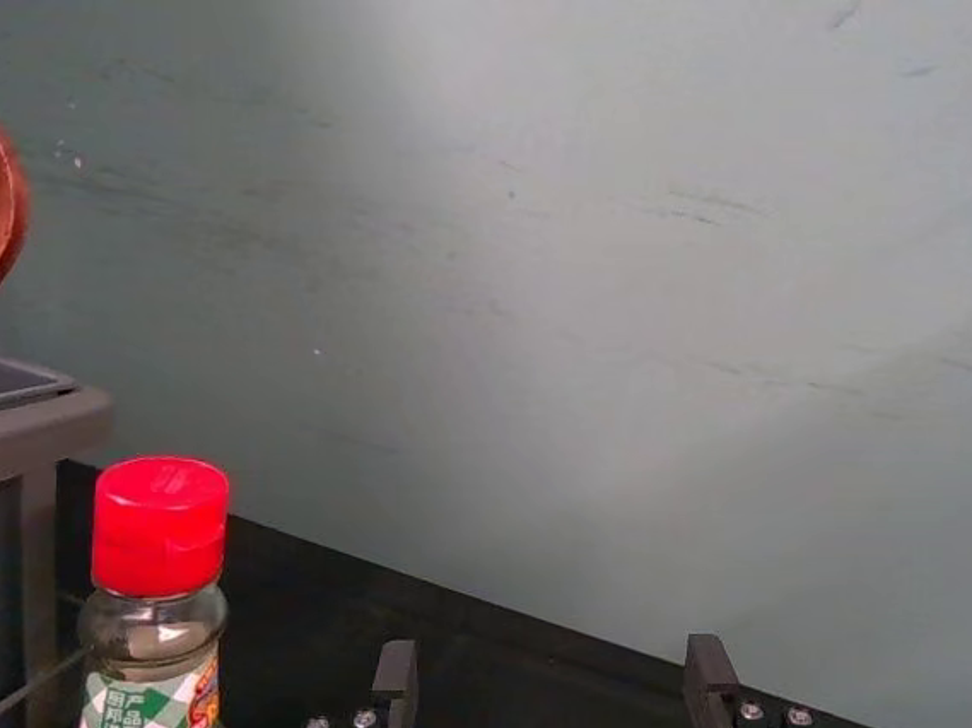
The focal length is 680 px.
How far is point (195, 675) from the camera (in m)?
0.170
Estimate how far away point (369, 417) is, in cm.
74.3
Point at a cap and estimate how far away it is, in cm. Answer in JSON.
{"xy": [161, 508], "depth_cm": 14.9}
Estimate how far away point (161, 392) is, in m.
0.799
